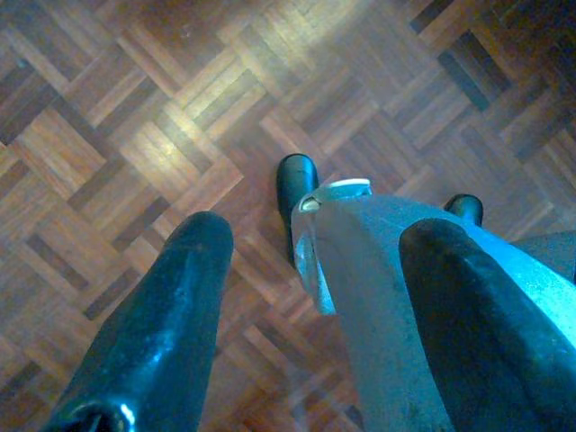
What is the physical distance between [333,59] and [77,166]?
0.48 m

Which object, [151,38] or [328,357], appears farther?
[328,357]

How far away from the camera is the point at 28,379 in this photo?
668 mm

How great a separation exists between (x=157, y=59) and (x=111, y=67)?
0.08 metres

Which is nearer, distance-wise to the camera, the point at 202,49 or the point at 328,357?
the point at 202,49

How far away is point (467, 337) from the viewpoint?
6.7 centimetres

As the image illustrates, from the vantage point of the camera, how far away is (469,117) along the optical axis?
0.65 meters

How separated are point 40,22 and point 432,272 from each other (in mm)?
747

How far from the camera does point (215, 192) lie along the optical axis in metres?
0.64

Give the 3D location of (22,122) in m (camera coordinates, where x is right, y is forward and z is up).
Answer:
(-0.451, 0.610, 0.156)

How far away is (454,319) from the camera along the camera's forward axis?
71 millimetres

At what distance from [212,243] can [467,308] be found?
0.05m

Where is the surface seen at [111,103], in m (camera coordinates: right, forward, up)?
(-0.303, 0.612, 0.189)

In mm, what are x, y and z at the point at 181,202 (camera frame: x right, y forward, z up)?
(-192, 642, 24)

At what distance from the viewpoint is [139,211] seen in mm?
640

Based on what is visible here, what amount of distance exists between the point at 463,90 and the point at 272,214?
40.4 centimetres

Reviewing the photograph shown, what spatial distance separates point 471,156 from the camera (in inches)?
25.83

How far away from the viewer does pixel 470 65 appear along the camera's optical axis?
0.63m

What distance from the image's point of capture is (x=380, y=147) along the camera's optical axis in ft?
2.12

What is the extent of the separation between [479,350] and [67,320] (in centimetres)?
76.0
